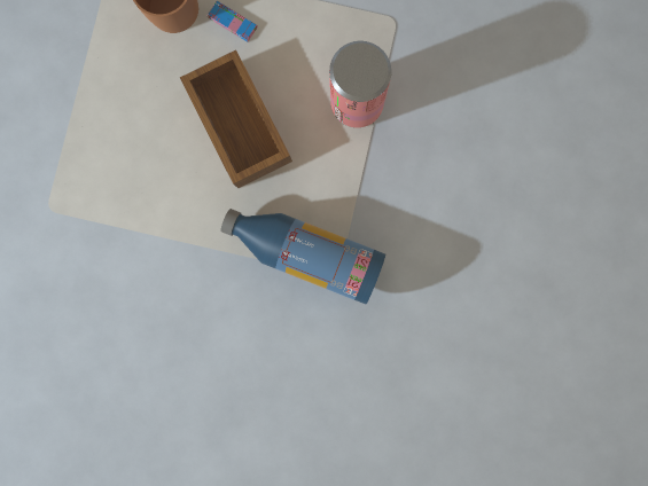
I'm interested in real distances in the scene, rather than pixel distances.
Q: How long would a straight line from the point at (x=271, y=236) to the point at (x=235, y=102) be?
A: 0.186 m
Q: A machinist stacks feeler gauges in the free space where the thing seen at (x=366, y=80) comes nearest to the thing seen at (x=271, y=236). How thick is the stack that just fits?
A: 0.133 m
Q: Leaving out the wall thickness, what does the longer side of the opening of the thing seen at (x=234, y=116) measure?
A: 0.126 m
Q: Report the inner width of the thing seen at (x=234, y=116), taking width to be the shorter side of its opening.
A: 0.057 m
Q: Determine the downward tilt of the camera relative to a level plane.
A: 87°
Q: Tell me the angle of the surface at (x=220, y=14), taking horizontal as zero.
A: 1°
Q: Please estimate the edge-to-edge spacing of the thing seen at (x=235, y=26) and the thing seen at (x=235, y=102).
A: 0.025 m
